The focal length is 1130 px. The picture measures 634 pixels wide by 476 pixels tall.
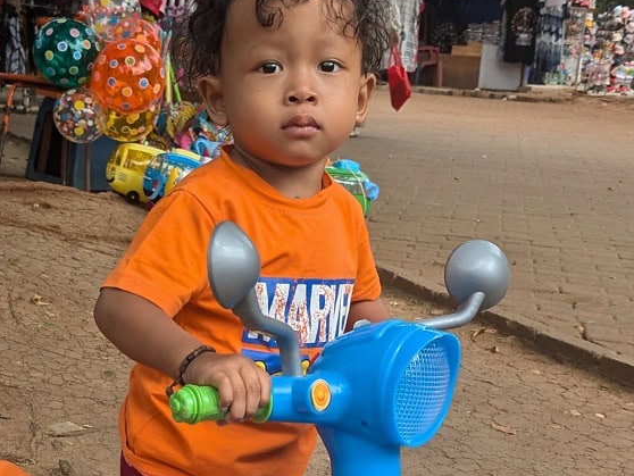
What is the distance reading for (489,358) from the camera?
15.7ft

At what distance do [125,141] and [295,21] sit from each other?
17.4 ft

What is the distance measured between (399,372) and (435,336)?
9cm

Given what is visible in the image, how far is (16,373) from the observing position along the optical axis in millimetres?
3912

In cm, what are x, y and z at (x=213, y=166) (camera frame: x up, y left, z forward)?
(11, 16, 179)

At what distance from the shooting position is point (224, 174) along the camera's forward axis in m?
1.76

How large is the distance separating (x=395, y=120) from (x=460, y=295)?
45.7 ft

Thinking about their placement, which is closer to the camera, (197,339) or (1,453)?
(197,339)

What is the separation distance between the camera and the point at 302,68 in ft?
5.51

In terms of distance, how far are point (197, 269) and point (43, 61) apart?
534cm

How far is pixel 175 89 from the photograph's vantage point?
24.2ft

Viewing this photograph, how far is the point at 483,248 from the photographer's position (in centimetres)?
161

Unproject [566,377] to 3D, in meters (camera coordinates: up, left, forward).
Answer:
(-0.56, -0.99, 4.58)

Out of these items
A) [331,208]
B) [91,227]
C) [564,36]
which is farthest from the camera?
[564,36]

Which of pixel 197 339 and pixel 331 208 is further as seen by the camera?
pixel 331 208

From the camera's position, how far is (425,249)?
6.65 meters

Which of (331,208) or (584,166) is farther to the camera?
(584,166)

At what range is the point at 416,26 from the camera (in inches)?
899

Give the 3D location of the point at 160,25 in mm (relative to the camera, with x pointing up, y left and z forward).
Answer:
(1897, 1413, 10303)

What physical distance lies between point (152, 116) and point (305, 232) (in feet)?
17.1

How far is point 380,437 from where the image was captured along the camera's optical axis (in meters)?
1.46

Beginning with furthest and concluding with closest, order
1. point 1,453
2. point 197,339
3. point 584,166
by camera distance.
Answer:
1. point 584,166
2. point 1,453
3. point 197,339

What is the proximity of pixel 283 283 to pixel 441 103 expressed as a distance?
60.4ft
